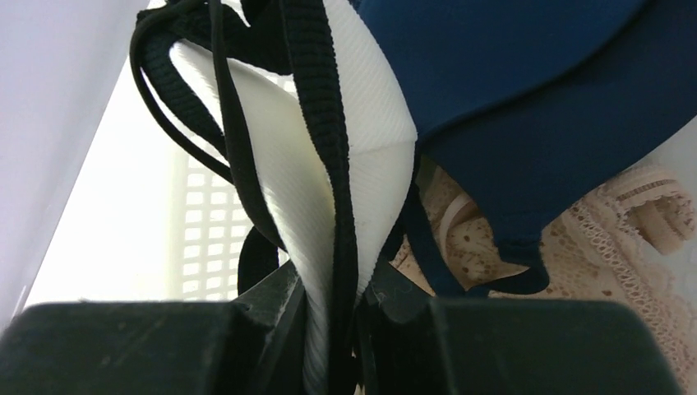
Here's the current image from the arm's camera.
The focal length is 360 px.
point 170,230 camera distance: 15 in.
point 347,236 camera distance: 4 in.
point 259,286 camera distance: 3 in.
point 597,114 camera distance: 5 in.
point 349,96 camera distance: 4 in.
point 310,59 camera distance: 4 in.
